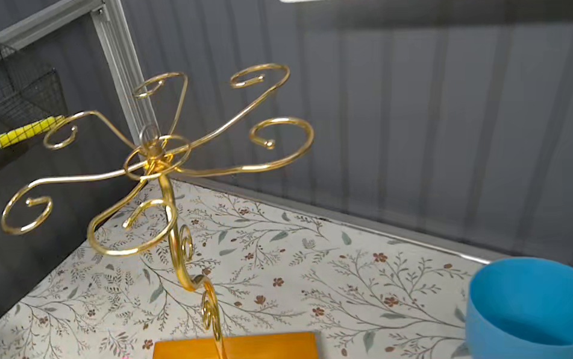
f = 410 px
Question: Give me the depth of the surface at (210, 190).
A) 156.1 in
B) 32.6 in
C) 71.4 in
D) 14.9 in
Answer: B)

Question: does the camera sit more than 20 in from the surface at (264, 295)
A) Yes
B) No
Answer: A)

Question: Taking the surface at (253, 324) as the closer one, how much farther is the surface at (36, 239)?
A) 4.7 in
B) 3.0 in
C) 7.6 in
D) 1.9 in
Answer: A)

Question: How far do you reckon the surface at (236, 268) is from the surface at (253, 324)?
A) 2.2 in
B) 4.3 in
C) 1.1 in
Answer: B)

